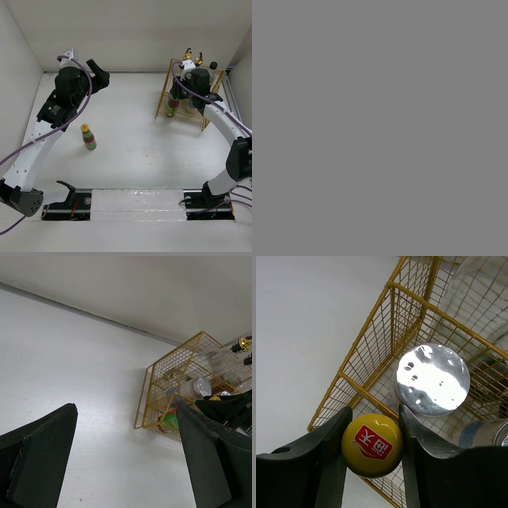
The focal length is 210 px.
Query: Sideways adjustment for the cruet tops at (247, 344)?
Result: Right by 10.0 inches.
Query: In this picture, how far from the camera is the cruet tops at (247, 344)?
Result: 17.7 inches.
